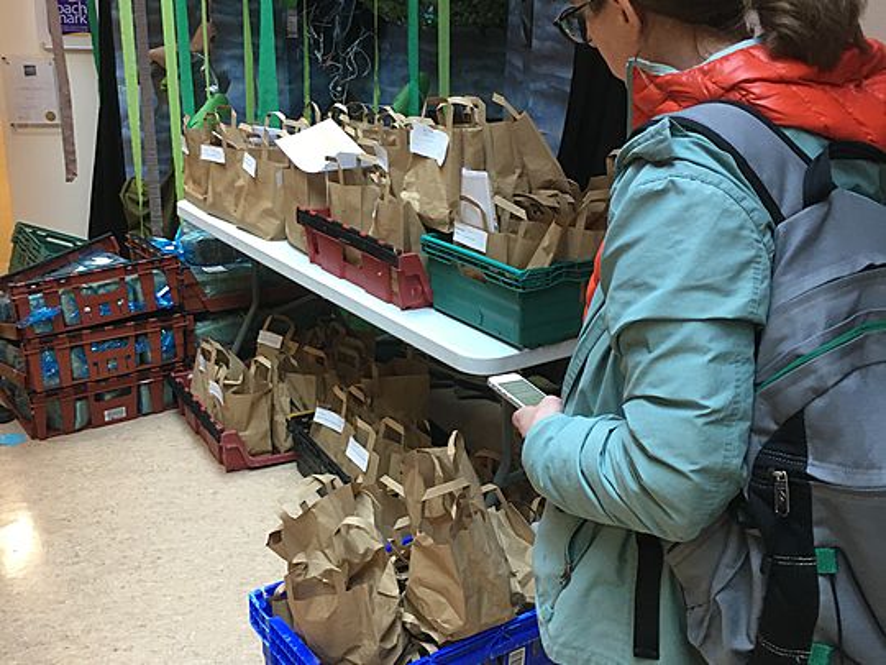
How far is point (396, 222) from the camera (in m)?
2.20
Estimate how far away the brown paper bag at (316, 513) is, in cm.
181.6
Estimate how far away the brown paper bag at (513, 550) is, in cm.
194.6
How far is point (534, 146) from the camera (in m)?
2.09
